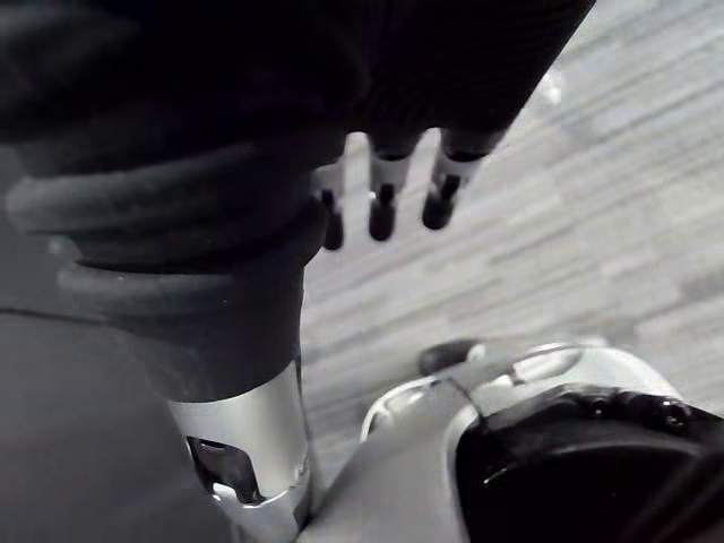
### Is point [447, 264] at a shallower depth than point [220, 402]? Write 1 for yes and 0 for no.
0

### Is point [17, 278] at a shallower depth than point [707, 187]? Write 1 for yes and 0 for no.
1

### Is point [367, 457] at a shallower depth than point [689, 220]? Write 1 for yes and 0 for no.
1

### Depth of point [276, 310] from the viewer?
61 mm

